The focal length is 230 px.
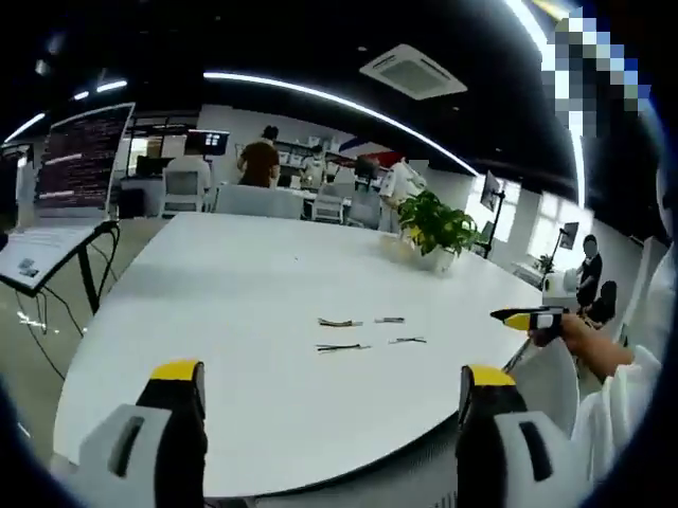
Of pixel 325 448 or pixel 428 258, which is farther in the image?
pixel 428 258

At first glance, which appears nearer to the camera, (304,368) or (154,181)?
(304,368)

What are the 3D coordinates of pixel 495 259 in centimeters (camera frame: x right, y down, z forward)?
(408.5, -10.4, 469.3)

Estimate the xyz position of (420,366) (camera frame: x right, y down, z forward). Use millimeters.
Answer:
(151, 185, 352)

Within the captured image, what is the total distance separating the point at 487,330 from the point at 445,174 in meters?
6.766

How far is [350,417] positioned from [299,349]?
0.142 m

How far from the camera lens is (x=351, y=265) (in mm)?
764

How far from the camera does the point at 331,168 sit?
17.601ft

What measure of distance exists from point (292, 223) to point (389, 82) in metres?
2.566

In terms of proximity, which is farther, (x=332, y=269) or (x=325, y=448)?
(x=332, y=269)

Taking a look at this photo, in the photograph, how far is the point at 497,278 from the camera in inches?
44.57

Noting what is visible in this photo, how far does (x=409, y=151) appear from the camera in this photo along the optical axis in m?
5.733

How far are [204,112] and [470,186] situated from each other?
7269 millimetres

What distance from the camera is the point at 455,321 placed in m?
0.537

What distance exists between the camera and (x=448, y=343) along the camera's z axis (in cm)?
43.4

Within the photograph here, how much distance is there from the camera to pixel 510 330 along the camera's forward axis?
53.0 centimetres

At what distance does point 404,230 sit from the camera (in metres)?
1.047
